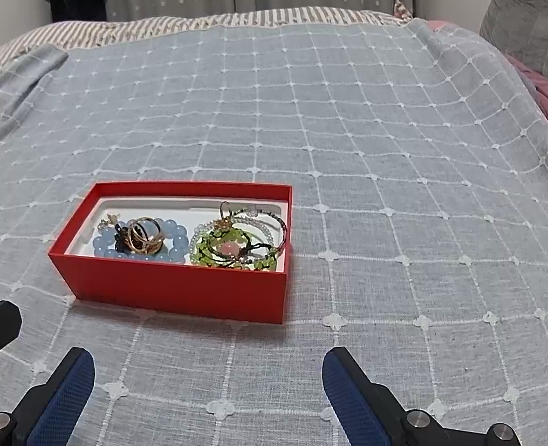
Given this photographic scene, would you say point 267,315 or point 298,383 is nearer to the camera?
point 298,383

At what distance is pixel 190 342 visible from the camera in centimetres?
21.8

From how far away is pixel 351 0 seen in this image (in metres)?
1.88

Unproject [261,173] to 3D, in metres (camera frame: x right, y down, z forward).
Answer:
(-0.014, -0.060, 0.400)

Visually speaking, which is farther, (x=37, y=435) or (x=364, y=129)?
(x=364, y=129)

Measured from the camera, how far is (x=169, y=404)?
0.18 metres

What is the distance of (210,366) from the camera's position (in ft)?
0.67

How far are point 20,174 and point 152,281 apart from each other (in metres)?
0.41

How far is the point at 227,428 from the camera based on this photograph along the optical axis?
169 millimetres

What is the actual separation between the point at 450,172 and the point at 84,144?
1.884ft

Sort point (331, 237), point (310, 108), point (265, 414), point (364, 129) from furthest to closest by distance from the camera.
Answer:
point (310, 108)
point (364, 129)
point (331, 237)
point (265, 414)

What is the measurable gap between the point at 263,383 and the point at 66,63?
3.354 ft

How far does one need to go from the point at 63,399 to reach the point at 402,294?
0.821 feet

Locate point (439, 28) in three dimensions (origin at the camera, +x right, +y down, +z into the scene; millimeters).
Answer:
(461, -515, 686)

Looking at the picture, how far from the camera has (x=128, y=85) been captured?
2.398ft

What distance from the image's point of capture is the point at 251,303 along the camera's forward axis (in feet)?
0.72

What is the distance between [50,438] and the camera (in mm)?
54

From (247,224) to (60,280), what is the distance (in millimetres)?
180

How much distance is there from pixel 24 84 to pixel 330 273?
3.148ft

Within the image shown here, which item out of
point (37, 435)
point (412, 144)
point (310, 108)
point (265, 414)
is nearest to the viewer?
point (37, 435)

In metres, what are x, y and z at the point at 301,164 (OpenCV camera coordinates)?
(0.036, -0.074, 0.418)

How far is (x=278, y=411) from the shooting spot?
179 millimetres
